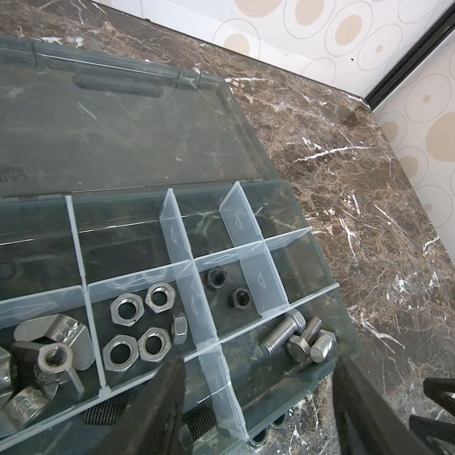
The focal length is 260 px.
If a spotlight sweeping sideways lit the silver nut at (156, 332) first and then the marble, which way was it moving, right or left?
right
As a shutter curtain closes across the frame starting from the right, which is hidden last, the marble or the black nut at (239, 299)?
the black nut
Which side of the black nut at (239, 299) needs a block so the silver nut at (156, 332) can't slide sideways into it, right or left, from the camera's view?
left
